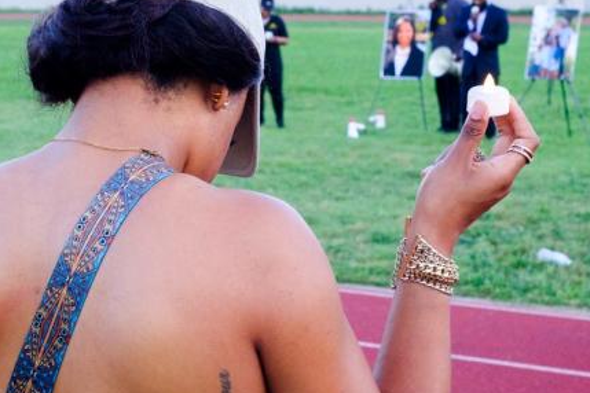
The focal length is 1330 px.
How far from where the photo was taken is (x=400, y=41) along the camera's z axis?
20.3 m

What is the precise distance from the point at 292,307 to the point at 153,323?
146mm

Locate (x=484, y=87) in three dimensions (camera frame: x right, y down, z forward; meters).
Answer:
(0.24, -0.14, 1.76)

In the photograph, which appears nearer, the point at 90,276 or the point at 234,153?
the point at 90,276

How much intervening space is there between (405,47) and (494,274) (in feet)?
38.1

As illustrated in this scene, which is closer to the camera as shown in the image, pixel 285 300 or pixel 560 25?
pixel 285 300

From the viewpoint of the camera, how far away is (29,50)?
64.5 inches

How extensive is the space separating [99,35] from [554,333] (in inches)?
252

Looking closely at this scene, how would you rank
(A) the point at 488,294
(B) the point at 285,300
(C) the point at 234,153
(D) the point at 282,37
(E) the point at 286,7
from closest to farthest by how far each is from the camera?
1. (B) the point at 285,300
2. (C) the point at 234,153
3. (A) the point at 488,294
4. (D) the point at 282,37
5. (E) the point at 286,7

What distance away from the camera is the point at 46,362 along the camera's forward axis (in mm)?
1416

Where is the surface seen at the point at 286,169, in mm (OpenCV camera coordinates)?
(-87, -271, 13602)

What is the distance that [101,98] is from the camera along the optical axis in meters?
1.55

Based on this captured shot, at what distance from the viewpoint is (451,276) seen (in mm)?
1589

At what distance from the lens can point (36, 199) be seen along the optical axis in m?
1.49

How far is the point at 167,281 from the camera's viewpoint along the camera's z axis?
1.40 m

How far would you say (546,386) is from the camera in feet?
21.5

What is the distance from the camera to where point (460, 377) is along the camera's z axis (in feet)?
21.8

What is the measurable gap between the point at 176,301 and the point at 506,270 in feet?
26.1

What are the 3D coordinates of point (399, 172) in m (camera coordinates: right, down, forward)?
(1.03, -0.24, 13.53)

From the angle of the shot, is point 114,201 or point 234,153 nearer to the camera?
point 114,201

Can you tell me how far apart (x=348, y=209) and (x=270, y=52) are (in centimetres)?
646

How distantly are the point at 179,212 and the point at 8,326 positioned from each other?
0.23 m

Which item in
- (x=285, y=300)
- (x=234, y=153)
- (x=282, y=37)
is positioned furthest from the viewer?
(x=282, y=37)
